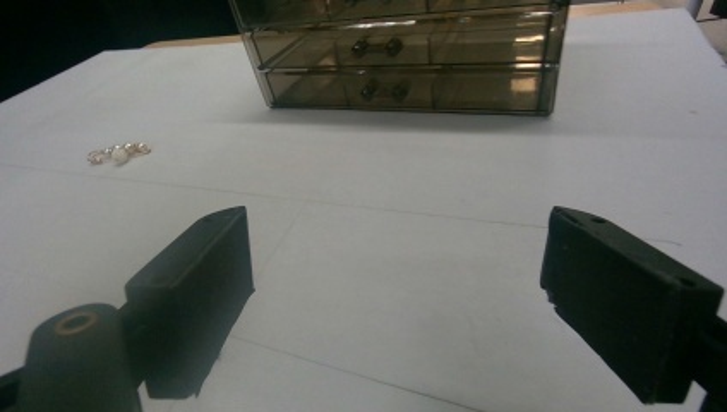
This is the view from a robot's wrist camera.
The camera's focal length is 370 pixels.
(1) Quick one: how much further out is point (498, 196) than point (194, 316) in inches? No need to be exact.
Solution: 5
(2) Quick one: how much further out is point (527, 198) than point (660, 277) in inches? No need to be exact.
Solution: 5
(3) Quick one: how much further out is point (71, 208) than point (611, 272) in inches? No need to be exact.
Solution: 8
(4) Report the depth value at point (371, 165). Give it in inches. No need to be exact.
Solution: 10
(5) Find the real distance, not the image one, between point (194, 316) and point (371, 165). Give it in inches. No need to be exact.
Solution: 7
